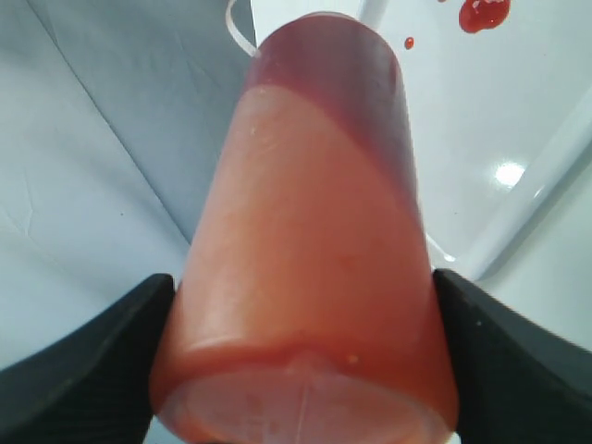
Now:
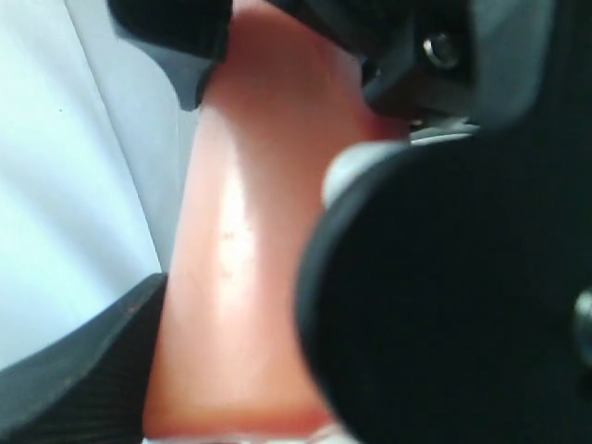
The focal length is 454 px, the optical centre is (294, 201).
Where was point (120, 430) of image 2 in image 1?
on the gripper
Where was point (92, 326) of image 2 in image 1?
on the gripper
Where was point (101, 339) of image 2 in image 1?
on the gripper
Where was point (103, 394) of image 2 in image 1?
on the gripper
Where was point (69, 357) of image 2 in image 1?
on the gripper
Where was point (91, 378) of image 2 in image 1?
on the gripper
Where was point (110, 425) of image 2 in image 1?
on the gripper
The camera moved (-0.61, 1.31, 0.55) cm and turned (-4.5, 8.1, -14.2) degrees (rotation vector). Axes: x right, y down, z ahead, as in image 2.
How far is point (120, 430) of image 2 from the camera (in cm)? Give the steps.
In image 1: it moves with the camera, so can't triangulate
Depth by eye ≈ 8.5 cm
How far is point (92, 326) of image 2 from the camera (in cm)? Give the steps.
In image 1: it moves with the camera, so can't triangulate
Depth by eye ≈ 8.7 cm
